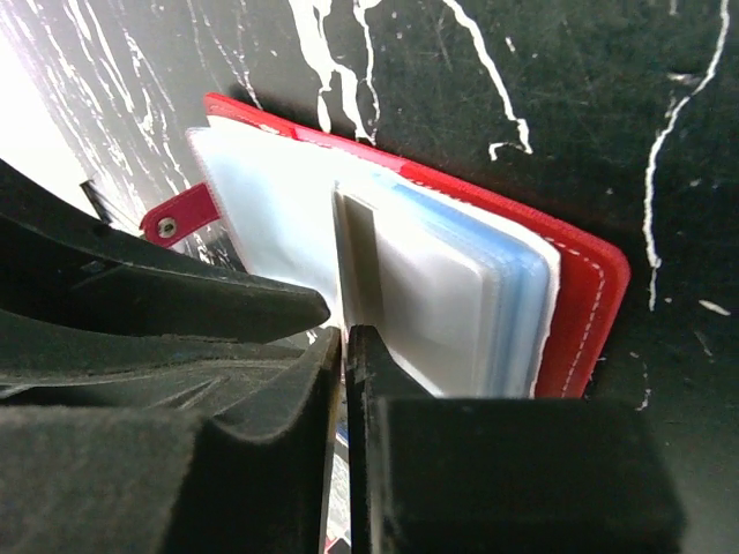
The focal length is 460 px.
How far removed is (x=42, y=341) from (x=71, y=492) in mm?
106

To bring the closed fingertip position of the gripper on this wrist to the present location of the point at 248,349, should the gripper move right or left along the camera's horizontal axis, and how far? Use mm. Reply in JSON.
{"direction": "left", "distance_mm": 30}

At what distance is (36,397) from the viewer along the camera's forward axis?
12.4 cm

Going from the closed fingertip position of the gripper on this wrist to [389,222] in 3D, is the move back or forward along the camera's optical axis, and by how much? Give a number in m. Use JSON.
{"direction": "back", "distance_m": 0.032}

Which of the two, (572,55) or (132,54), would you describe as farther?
(132,54)

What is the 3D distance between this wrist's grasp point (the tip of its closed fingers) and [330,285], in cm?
2.4

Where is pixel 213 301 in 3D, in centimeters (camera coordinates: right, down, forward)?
(-5.5, 0.7, 16.0)

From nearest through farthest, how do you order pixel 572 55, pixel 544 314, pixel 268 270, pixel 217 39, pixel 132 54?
pixel 572 55, pixel 544 314, pixel 217 39, pixel 268 270, pixel 132 54

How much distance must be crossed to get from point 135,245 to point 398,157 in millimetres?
98

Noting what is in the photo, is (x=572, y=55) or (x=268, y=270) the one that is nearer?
(x=572, y=55)

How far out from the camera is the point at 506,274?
95 mm

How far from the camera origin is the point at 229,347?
141 mm

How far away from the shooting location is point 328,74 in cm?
12.2

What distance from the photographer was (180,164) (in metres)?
0.261

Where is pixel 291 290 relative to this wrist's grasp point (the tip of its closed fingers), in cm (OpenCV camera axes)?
(-2.1, -1.3, 1.7)

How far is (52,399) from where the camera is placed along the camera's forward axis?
0.126 m

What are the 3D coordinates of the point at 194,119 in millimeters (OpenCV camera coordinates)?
(-81, -75, 209)

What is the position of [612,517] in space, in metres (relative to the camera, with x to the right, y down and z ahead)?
(0.016, 0.015, 0.029)

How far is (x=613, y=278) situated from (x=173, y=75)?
19.8cm

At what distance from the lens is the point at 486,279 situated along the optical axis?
0.323 ft

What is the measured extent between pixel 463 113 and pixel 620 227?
3.9 centimetres

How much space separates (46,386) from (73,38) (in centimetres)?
27.4

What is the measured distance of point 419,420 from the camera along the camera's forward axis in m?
0.037

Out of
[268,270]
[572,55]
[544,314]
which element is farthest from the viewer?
[268,270]

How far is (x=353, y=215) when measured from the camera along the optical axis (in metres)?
0.130

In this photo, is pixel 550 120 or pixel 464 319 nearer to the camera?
pixel 550 120

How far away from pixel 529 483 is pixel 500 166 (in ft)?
0.256
